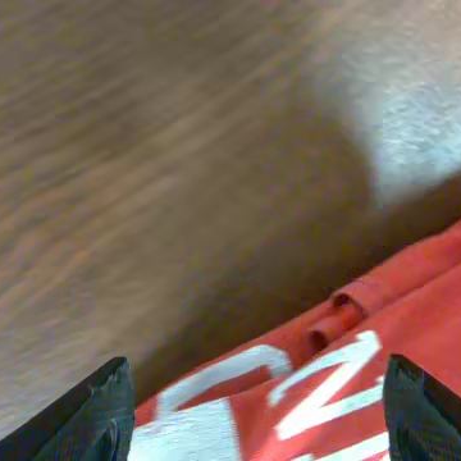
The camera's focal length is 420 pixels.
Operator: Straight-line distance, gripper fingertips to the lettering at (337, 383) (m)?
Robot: 0.058
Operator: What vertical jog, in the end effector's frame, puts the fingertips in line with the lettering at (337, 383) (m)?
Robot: down 0.038
